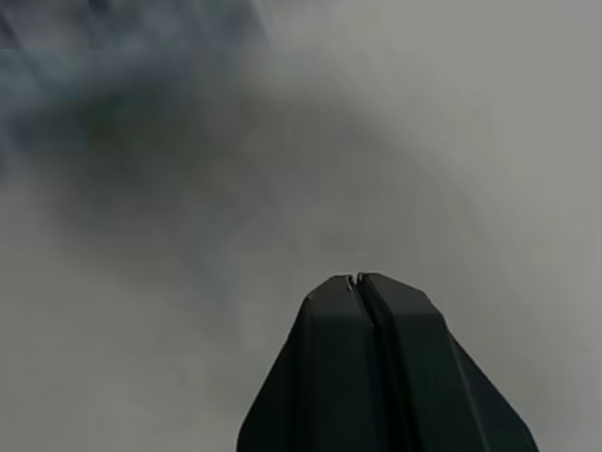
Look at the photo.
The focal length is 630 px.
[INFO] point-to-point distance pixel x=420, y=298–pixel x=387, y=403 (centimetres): 2
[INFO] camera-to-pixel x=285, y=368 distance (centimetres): 7
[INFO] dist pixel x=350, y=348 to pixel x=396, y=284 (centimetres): 2
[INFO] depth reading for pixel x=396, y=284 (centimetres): 9
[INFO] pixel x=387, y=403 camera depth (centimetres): 7
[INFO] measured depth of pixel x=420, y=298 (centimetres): 8
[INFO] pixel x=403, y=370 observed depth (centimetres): 7
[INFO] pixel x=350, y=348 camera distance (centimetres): 7
